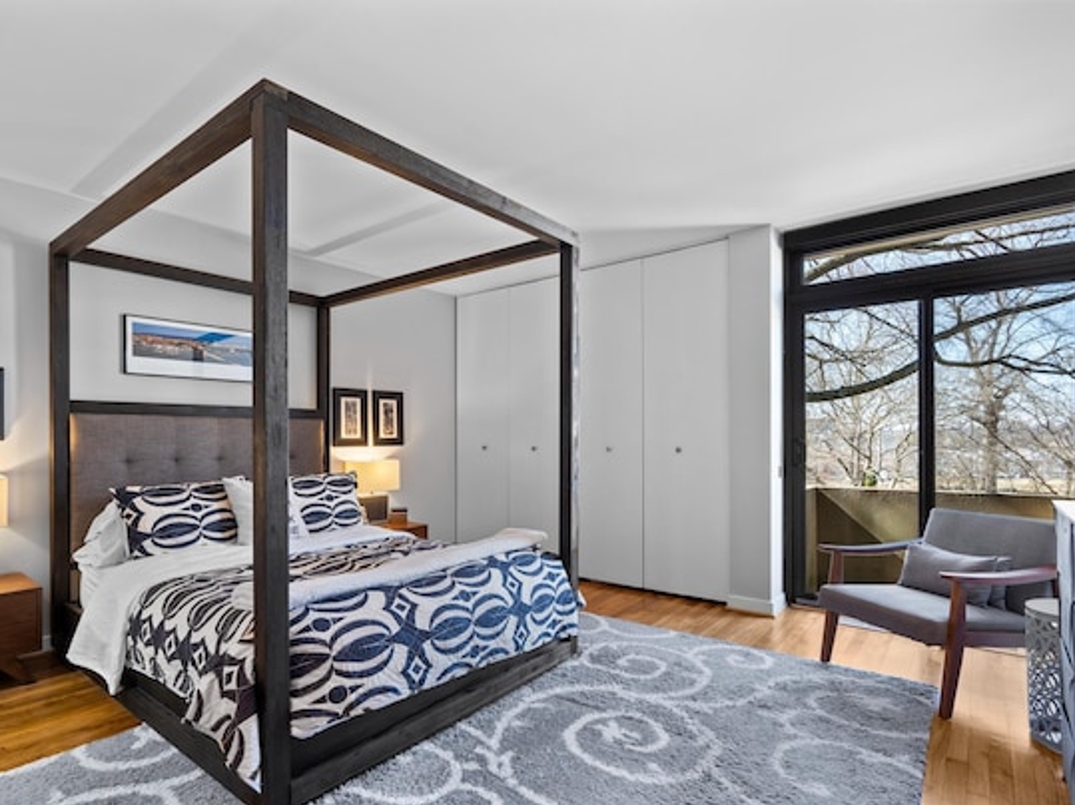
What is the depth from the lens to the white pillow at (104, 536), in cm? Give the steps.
Edges: (109, 502), (108, 567)
Actual size across the view ≈ 32.4 cm
Size in pixels = √((109 - 108)² + (567 - 502)²) = 65 px
Focal length ≈ 630 px
Depth = focal length · actual size / size in pixels = 630 · 32.4 / 65 = 314.0 cm
